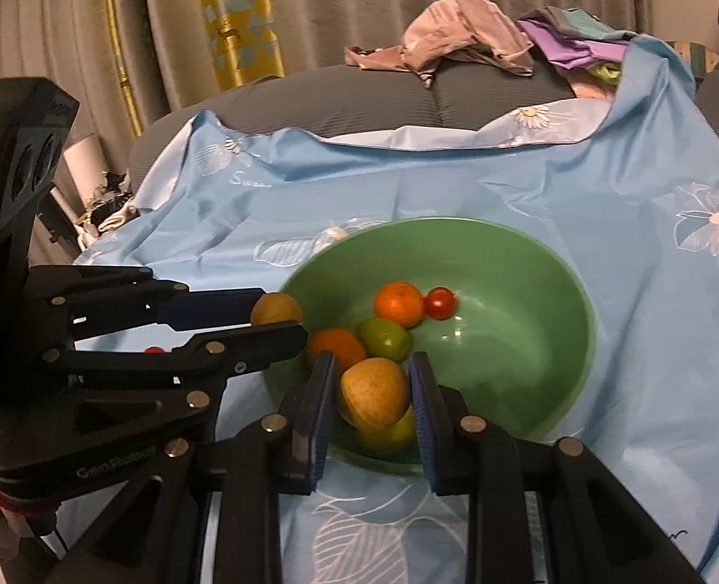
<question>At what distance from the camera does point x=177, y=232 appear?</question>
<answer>20.1 inches</answer>
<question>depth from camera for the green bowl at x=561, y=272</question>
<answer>7.3 inches</answer>
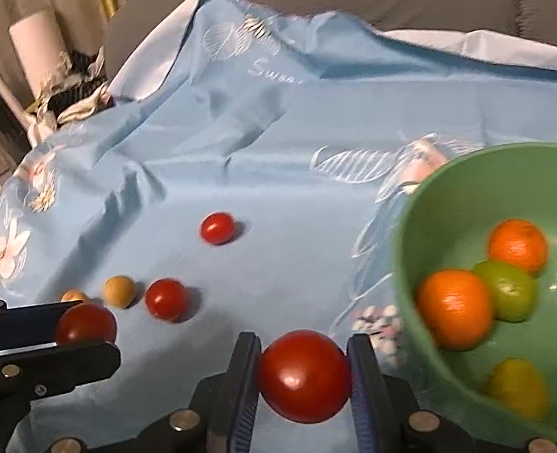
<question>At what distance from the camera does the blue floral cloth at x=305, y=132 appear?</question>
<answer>16.5 inches</answer>
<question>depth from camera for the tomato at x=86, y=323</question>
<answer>5.8 inches</answer>
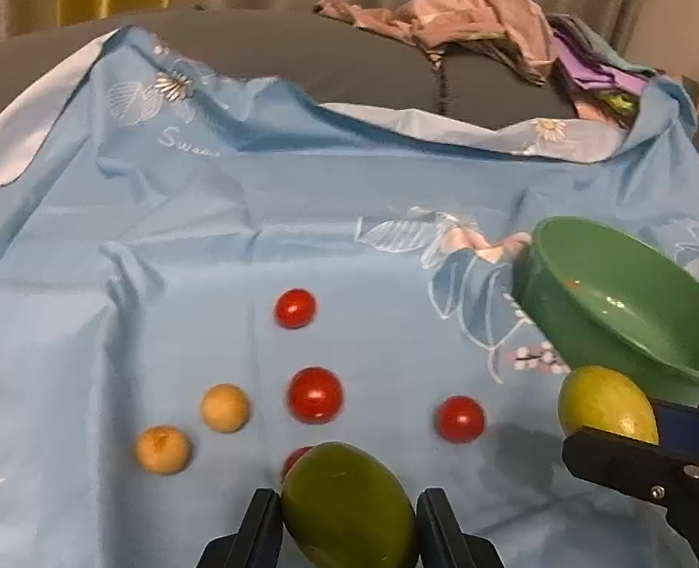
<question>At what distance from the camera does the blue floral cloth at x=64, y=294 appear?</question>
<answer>9.9 inches</answer>
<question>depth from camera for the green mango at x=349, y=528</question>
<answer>3.6 inches</answer>
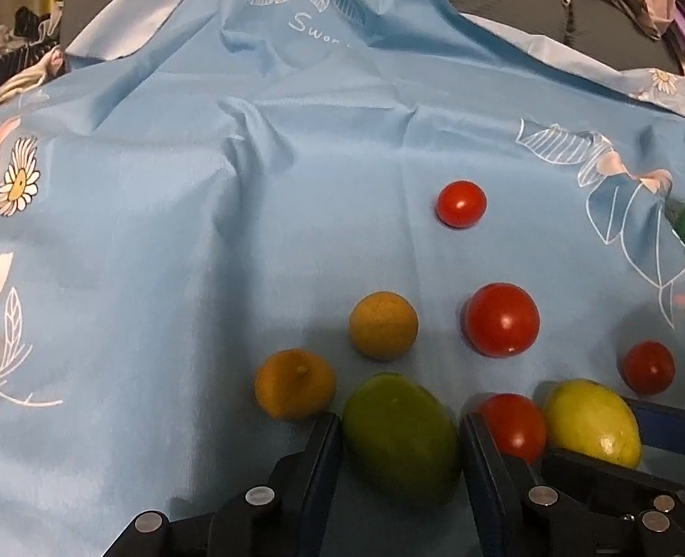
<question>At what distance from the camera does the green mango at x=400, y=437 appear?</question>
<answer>3.8 inches</answer>
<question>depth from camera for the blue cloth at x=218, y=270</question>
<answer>5.3 inches</answer>
